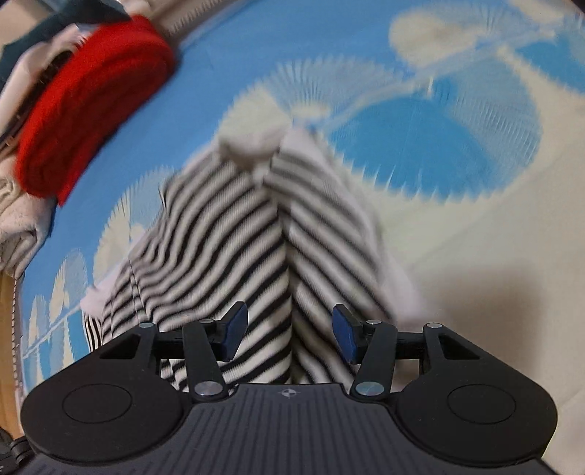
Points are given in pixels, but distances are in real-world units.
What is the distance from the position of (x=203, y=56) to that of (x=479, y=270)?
0.647 m

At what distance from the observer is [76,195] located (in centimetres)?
56.4

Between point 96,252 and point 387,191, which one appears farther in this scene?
point 96,252

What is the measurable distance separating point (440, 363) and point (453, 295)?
13.7cm

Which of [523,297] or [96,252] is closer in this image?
[523,297]

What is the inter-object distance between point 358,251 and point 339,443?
18.3cm

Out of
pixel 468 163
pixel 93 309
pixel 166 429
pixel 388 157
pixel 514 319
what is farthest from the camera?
pixel 93 309

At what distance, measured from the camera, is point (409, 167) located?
22.3 centimetres

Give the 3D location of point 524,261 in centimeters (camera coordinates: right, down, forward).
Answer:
(18.0, 1.3, 15.6)

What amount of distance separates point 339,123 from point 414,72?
0.118 meters

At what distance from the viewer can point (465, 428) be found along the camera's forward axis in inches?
1.50

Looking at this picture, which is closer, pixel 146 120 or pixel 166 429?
pixel 166 429

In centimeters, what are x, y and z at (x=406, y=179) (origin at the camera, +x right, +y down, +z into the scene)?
(9.9, -5.6, 22.1)

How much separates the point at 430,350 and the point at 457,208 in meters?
0.165

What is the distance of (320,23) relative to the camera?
36.1 cm

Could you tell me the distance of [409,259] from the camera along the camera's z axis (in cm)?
19.9

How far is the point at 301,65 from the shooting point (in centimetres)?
33.4

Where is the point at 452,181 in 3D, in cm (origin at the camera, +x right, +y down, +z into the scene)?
(13.7, -5.4, 20.1)

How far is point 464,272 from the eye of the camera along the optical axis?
177mm

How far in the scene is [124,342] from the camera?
0.074 metres

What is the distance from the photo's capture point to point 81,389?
45 mm

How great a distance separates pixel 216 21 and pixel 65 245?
0.726 meters

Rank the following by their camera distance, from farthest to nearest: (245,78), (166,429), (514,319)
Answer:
(245,78) → (514,319) → (166,429)
